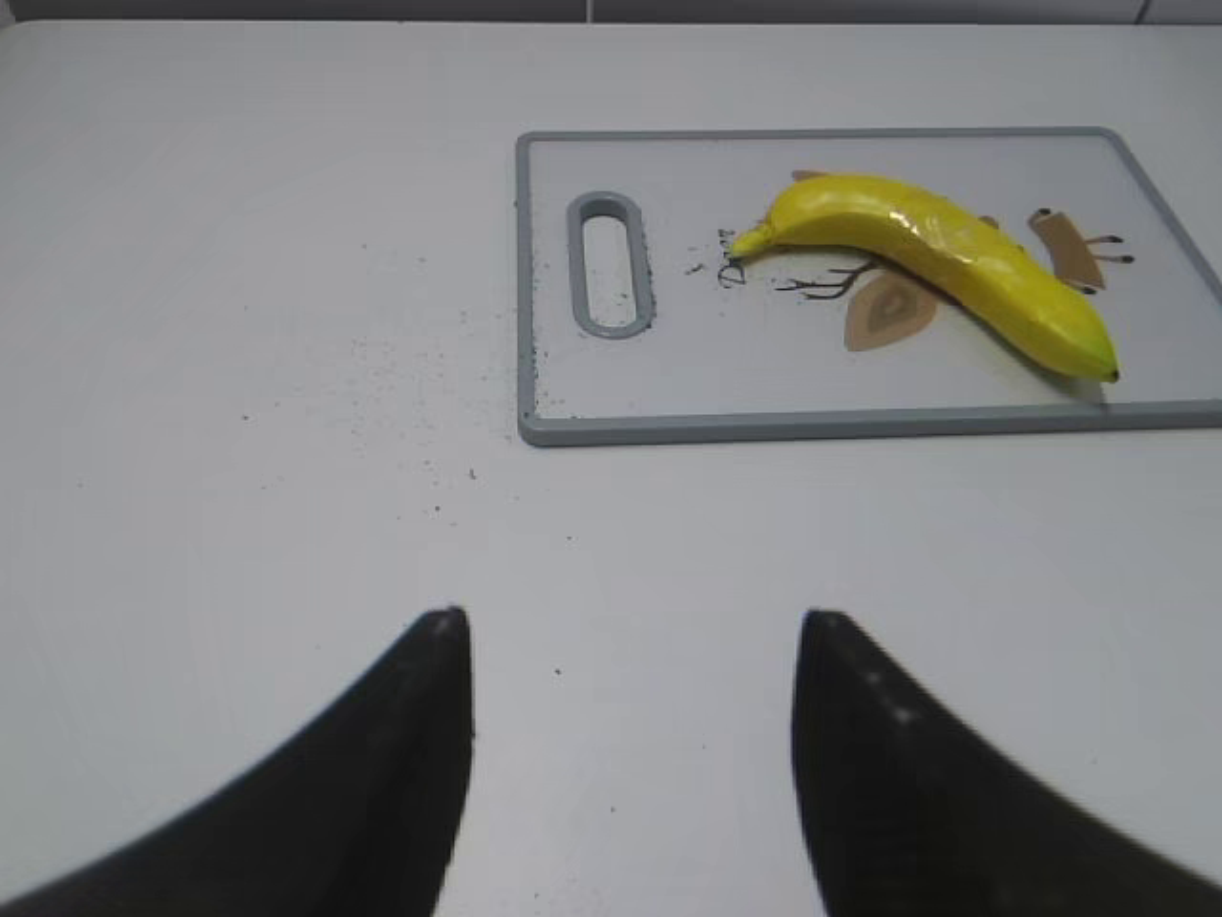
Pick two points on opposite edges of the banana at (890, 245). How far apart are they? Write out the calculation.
Actual size ≈ 16.3 cm
Edges: (774, 204), (1100, 319)
Size in the image = √((1100 - 774)² + (319 - 204)²) = 346 px
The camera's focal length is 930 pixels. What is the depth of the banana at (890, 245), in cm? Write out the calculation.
Depth = focal length × actual size / size in the image = 930 × 16.3 / 346 = 43.8 cm
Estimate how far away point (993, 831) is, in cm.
7.2
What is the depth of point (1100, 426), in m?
0.434
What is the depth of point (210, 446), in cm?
42.4
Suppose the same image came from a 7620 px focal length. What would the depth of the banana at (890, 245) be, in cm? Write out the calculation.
Depth = focal length × actual size / size in the image = 7620 × 16.3 / 346 = 359.0 cm
